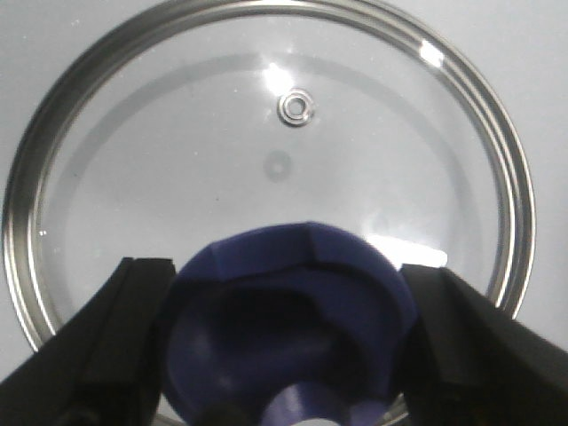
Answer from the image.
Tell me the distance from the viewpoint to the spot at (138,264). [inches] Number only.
4.1
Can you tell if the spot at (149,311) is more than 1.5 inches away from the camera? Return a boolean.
True
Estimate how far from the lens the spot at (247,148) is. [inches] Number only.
6.4
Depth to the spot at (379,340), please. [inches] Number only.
3.6
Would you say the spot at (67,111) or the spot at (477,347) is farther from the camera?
spot at (67,111)
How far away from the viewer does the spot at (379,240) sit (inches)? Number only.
6.9
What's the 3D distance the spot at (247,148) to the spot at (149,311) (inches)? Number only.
3.4
